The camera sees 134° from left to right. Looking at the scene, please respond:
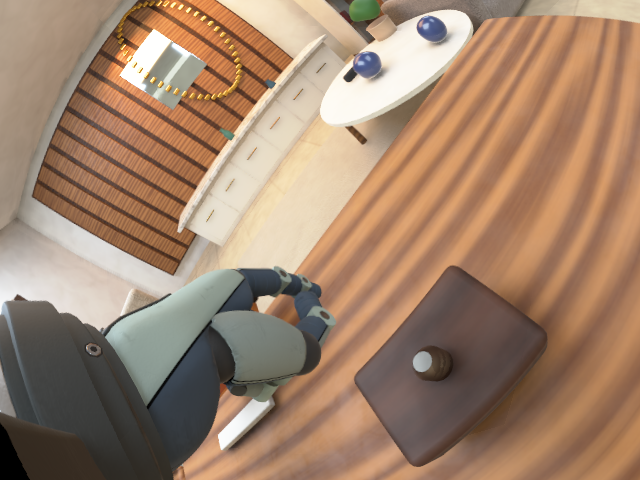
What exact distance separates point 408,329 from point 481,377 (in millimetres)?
70

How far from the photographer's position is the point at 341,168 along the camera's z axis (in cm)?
205.4

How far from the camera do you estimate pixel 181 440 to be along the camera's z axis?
0.148 feet

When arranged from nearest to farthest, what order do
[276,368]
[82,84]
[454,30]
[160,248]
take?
[276,368], [454,30], [82,84], [160,248]

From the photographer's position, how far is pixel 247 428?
1.156 ft

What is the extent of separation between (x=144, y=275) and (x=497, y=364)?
15.196 ft

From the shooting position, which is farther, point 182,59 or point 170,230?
point 170,230

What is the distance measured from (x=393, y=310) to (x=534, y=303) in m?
0.158

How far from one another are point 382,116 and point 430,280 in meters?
2.020

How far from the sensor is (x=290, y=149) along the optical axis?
3.140 m

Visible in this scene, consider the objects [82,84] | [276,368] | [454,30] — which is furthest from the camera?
[82,84]

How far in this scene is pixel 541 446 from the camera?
12.0cm

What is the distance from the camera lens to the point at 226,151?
2.830 metres

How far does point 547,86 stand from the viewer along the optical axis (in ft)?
0.797

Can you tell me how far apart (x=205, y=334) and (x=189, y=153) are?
3.728 meters

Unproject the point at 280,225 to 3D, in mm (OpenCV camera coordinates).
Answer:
(-343, -126, 2353)

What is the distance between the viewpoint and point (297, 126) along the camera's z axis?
119.77 inches

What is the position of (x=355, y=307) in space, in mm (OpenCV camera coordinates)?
(46, 87, 344)

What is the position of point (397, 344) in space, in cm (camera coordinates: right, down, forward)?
(6.0, 8.1, 19.5)

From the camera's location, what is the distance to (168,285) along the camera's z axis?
3.949 metres

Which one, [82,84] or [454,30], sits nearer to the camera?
[454,30]

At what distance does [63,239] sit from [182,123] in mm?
2630

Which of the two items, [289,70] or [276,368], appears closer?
[276,368]
